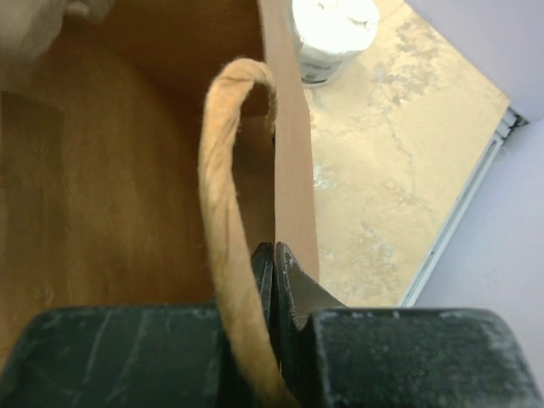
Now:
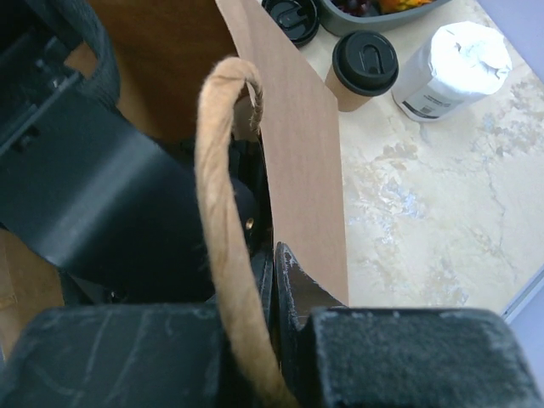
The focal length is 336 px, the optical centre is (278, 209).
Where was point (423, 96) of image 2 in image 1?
[302, 64]
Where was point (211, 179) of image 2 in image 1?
moved
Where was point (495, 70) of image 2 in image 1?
[364, 24]
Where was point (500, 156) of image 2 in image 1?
[397, 104]
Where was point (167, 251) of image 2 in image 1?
moved
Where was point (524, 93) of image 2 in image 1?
[409, 34]
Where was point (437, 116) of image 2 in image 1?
[324, 80]
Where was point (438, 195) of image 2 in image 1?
[344, 158]
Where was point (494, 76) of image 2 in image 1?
[364, 30]
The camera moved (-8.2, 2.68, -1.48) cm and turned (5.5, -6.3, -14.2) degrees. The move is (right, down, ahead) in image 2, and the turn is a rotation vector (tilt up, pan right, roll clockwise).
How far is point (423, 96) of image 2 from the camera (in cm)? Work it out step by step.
Match in image 1: (302, 64)
Lens distortion: small
With the camera's turn undone = (302, 64) rotated by (-5.5, 6.3, 14.2) degrees = (368, 113)
Parallax in x = 368 - 423 = -55 px
Pixels from centre = 368 - 278 = 90 px
Depth = (focal length * move right - pixels from centre * move ahead) / parallax = (336 * (-8.2) - 90 * (-1.48)) / (-55) = (-2755.2 - (-133.2)) / (-55) = -2622 / (-55) = 47.7 cm
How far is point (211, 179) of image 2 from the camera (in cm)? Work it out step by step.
Match in image 1: it moved, so can't triangulate
Estimated depth ≈ 7.2 cm
